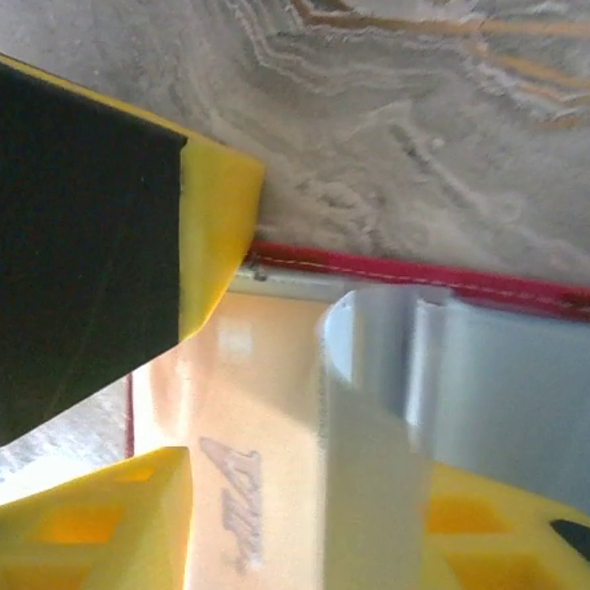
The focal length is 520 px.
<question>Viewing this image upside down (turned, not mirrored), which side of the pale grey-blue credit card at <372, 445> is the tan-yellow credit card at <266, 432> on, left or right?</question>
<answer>right</answer>
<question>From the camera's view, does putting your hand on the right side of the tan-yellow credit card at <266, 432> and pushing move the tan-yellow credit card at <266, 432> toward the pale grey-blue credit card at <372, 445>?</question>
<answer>no</answer>
